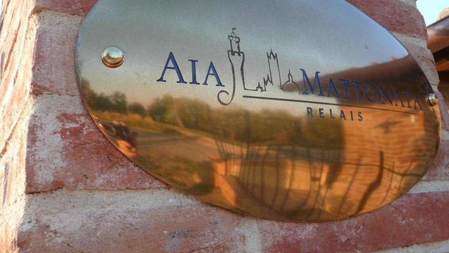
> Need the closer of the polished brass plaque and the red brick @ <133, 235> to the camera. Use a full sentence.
From the camera's viewpoint, the closer of the polished brass plaque and the red brick @ <133, 235> is the red brick.
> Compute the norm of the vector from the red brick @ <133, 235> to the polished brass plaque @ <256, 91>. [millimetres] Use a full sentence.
Measured point to point, the red brick @ <133, 235> and the polished brass plaque @ <256, 91> are 176 millimeters apart.
